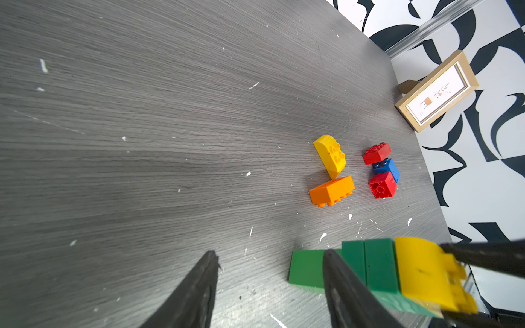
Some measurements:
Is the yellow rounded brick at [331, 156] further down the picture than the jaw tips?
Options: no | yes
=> no
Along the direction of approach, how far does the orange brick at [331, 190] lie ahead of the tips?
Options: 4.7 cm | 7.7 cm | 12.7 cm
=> 12.7 cm
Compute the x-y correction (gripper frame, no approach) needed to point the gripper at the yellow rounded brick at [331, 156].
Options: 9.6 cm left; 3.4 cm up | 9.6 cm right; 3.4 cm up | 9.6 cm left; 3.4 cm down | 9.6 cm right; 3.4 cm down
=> 9.6 cm right; 3.4 cm down
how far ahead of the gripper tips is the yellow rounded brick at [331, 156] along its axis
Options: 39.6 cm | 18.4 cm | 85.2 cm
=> 18.4 cm
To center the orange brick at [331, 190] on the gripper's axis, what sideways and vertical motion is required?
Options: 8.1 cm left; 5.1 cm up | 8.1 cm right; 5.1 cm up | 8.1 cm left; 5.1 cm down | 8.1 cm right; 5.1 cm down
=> 8.1 cm right; 5.1 cm down
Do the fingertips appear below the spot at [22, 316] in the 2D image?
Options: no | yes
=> no
